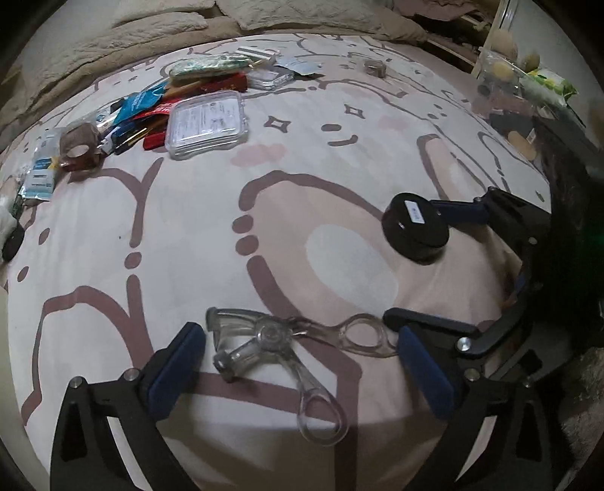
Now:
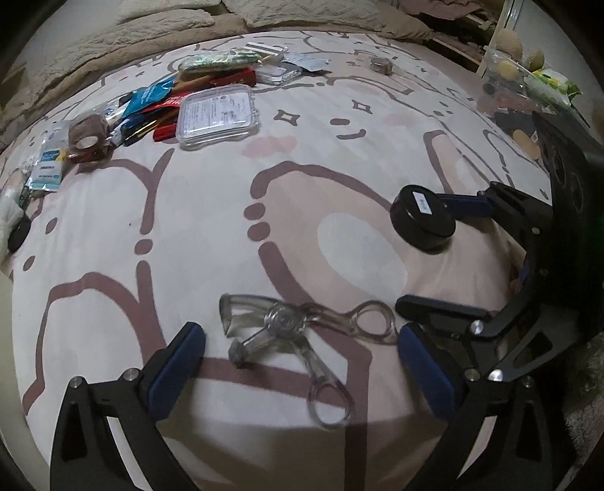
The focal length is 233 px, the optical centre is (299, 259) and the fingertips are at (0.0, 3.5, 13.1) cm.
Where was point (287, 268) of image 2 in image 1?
[275, 282]
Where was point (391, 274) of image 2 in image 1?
[381, 285]
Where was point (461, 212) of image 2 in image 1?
[456, 219]
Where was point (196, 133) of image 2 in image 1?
[185, 142]
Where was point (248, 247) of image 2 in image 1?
[236, 261]
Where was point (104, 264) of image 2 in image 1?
[95, 276]
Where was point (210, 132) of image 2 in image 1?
[199, 140]
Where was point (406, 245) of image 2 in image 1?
[397, 255]
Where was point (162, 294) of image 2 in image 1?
[152, 307]
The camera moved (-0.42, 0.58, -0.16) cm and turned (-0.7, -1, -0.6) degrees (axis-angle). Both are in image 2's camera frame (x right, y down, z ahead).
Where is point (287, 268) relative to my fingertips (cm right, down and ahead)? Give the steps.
In image 1: (275, 282)
Lens distortion: small
With the camera's turn undone = (275, 282) rotated by (0.7, 1, 0.6) degrees = (279, 279)
Disparity in y = 279 - 268 = 11 px
Pixels from centre = 279 - 259 = 20 px
Depth = (focal length * move down - pixels from centre * move ahead) / disparity = (233 * 0.58 - 20 * (-0.16)) / 11 = (135.14 - (-3.2)) / 11 = 138.34 / 11 = 12.6 cm
Right of the camera = (x - centre x) * depth / focal length = (287 - 299) * 12.6 / 233 = -0.6 cm
Down from the camera = (y - centre y) * depth / focal length = (268 - 259) * 12.6 / 233 = 0.5 cm
Offset = (right, down, depth) - fingertips = (-0.6, 0.5, 12.6) - (0.0, 3.5, 13.1) = (-0.6, -3.0, -0.5) cm
Would closing now pinch that exact spot? no
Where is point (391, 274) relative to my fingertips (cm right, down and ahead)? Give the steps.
In image 1: (381, 285)
Lens distortion: too large to triangulate
Depth ≈ 12.8 cm
Right of the camera ≈ 5.3 cm
Down from the camera ≈ 0.9 cm
Offset = (right, down, depth) - fingertips = (5.3, 0.9, 12.8) - (0.0, 3.5, 13.1) = (5.3, -2.6, -0.3) cm
Would closing now pinch that exact spot? no
